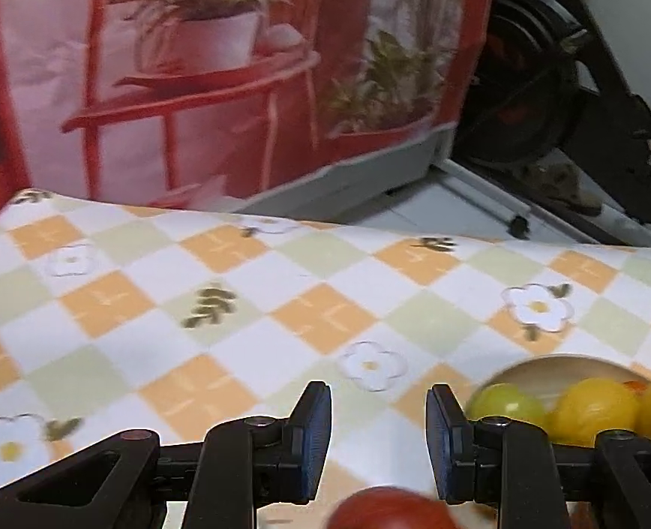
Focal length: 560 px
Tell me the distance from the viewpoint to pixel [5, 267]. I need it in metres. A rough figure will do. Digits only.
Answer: 0.41
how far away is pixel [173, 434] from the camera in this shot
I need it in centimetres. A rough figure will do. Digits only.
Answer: 31
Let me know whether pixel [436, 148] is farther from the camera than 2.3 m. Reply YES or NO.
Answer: NO.
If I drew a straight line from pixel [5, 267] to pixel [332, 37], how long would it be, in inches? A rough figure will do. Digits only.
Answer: 28
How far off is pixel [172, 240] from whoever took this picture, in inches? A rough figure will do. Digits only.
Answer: 18
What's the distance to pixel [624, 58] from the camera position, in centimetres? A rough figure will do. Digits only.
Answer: 131
